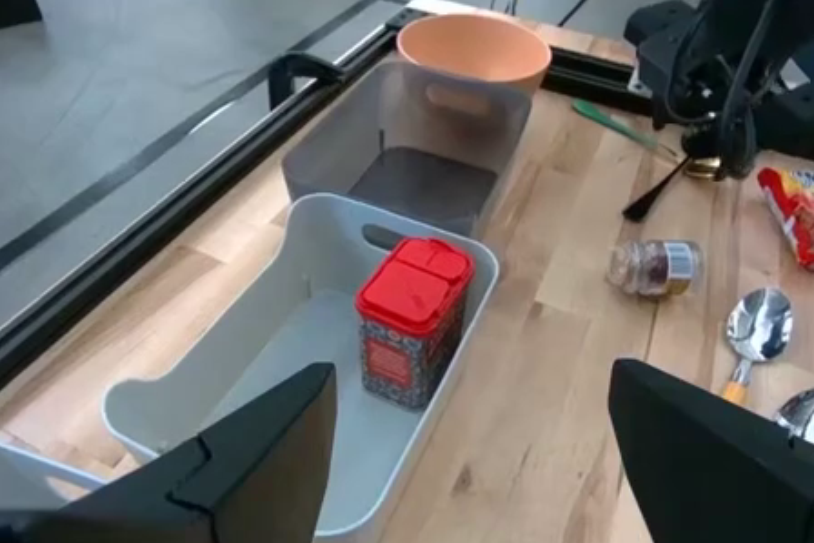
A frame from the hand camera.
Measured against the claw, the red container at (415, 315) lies left.
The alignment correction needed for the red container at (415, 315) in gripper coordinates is 15 millimetres left and 66 millimetres down.
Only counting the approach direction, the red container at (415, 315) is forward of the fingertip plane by 186 millimetres.
